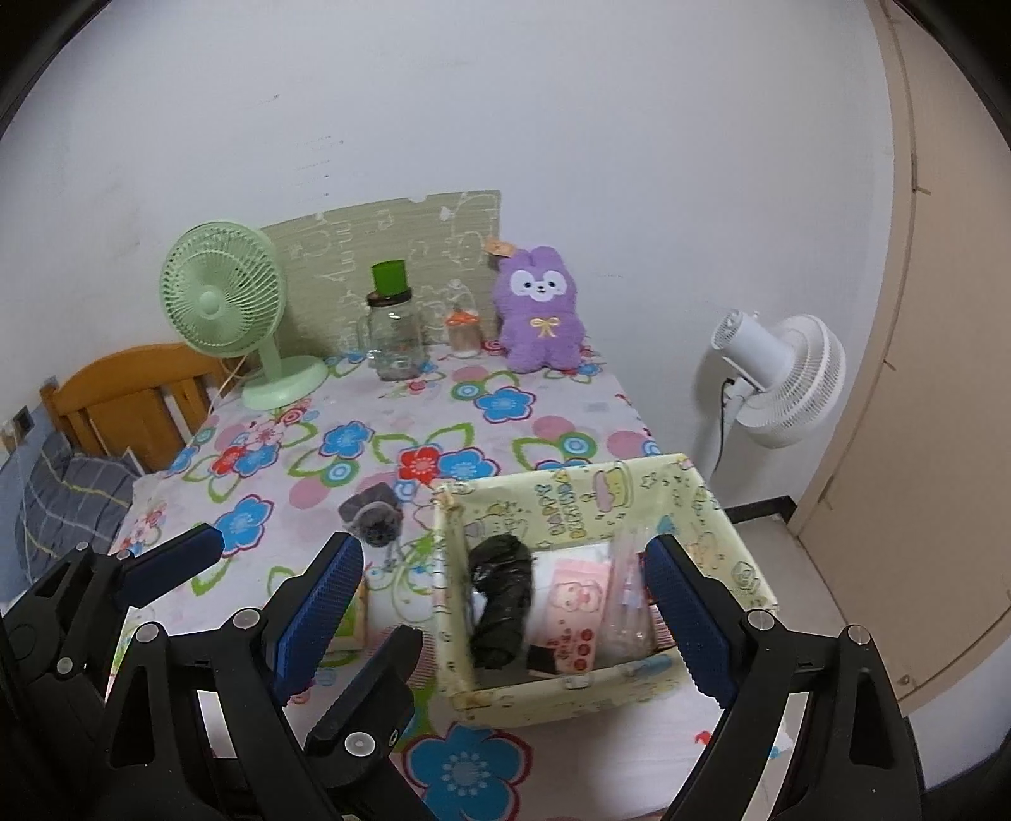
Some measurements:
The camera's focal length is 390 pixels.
[request] In the real world, how wide is the purple plush toy, in cm?
[reply] 12.1
[request] What's the range from the camera to the pale yellow fabric bin, in cm?
[reply] 29.0
[request] How far back from the lens is the green fan, in cm?
[reply] 39.3
[request] Checking: how far is the purple plush toy seen at (535, 289) from the green fan seen at (222, 280), in cm?
[reply] 46.8
[request] Looking at this photo, what's the depth of the purple plush toy, in cm?
[reply] 58.3
